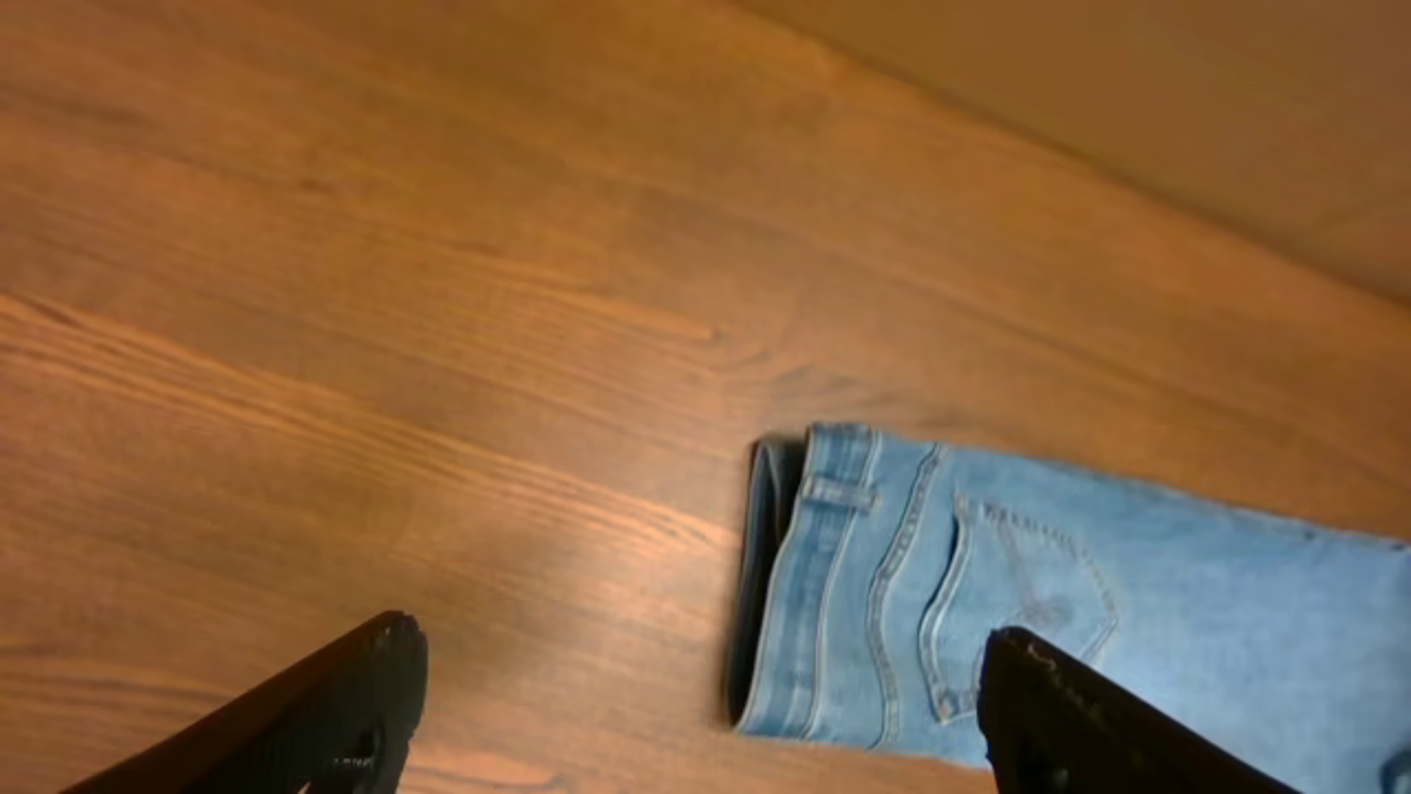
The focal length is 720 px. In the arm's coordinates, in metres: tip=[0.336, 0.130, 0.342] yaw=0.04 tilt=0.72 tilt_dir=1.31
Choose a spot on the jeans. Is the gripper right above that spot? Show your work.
Jeans: pixel (922, 543)
Spot straight below the gripper: (556, 582)
Offset right in the picture ≈ 0.229 m
Offset up in the picture ≈ 0.026 m
Picture right, in the arm's axes = (cos(yaw), sin(yaw)) = (cos(0.04), sin(0.04)) = (0.999, 0.040)
Picture up, in the arm's axes = (-sin(yaw), cos(yaw)) = (-0.040, 0.999)
Move = offset right * picture right + offset up * picture up = 0.229 * (0.999, 0.040) + 0.026 * (-0.040, 0.999) = (0.228, 0.035) m
New position = tip + move = (0.336, 0.130) + (0.228, 0.035) = (0.564, 0.165) m
Distance to move = sqrt(0.228^2 + 0.035^2) = 0.231 m
Lined up (within 0.02 m)? 0.231 >= 0.02, so no
